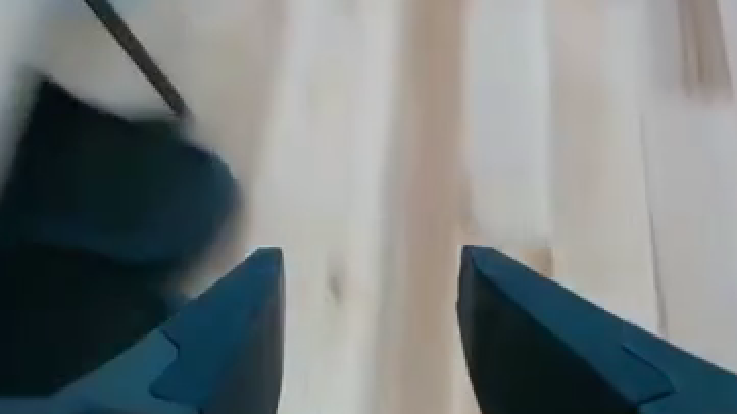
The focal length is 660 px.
I need to know which is nearer the camera, the point at (x=201, y=49) or the point at (x=58, y=225).
[A] the point at (x=58, y=225)
[B] the point at (x=201, y=49)
A

I need to know which is nearer the camera, the point at (x=629, y=213) or the point at (x=264, y=92).
[A] the point at (x=264, y=92)
[B] the point at (x=629, y=213)
B

How far does the point at (x=380, y=266) lie from the point of view of this shot?
[A] 148 mm
[B] 511 mm
[C] 339 mm
[D] 224 mm
C

Could you tell me how far apart the point at (x=462, y=111) and the point at (x=58, y=225) really are?
[A] 112 mm
[B] 55 mm
[C] 227 mm
C

Work out how far the point at (x=523, y=11) is from the camera's viewpoint.
[A] 387 mm
[B] 181 mm
[C] 830 mm
[D] 1778 mm
A

